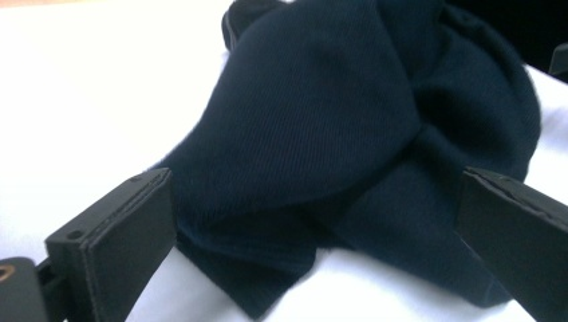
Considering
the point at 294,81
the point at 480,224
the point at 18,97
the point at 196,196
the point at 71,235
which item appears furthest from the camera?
the point at 18,97

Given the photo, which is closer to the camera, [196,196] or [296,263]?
[196,196]

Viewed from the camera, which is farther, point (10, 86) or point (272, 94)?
point (10, 86)

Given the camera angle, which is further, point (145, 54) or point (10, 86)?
point (145, 54)

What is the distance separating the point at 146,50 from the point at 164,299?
0.22 meters

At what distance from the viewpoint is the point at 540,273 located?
0.07 metres

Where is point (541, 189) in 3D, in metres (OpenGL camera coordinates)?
(0.208, -0.023, -0.234)

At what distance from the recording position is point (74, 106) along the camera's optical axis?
7.98 inches

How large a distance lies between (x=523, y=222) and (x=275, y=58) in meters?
0.11

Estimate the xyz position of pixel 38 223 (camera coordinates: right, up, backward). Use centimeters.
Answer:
(-12.5, -3.2, -14.6)

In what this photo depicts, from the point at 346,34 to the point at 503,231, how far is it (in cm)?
10.5

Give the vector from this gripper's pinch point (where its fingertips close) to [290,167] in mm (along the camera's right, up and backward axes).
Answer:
(-8, 5, 4)

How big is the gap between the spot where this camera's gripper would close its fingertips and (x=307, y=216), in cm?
4.5

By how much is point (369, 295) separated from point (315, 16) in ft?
0.47

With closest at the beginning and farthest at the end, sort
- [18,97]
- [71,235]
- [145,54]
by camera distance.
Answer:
[71,235], [18,97], [145,54]

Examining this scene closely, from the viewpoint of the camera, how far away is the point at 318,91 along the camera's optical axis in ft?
0.42

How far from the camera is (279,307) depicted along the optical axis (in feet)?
0.43

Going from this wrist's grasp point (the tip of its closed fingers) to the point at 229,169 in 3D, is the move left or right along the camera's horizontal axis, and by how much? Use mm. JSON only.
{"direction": "left", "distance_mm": 30}

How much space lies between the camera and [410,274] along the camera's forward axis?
16.4cm

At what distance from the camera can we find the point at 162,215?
8.5cm

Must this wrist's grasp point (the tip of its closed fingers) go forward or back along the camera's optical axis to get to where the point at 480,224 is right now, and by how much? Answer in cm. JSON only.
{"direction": "back", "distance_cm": 3.2}

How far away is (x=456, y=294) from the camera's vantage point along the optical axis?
161 mm

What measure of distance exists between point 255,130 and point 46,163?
141 mm

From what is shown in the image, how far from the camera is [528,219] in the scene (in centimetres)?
6.8

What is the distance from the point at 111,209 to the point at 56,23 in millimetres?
297

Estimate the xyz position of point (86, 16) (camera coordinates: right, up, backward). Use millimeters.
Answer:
(-195, 142, -284)

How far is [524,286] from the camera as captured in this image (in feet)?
0.23
